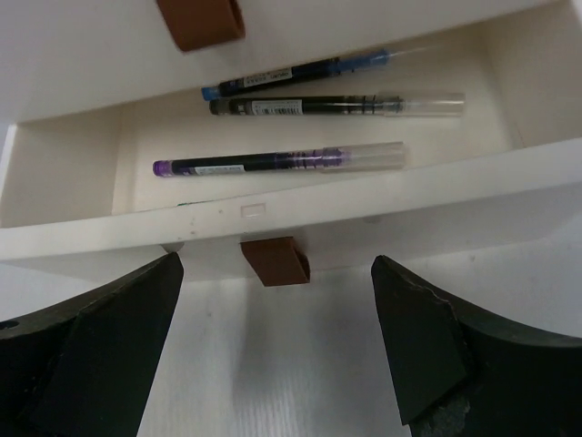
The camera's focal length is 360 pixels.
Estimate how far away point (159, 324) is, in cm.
12.5
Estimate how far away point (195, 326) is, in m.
0.19
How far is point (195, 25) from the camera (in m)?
0.10
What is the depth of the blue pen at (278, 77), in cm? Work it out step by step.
Real size ~ 11.6 cm
Edges: (202, 93), (393, 55)
Size in the image = sqrt((393 - 202)**2 + (93 - 55)**2) = 195 px
Distance from the camera = focal length * real size / size in the image = 360 * 11.6 / 195 = 21.4 cm
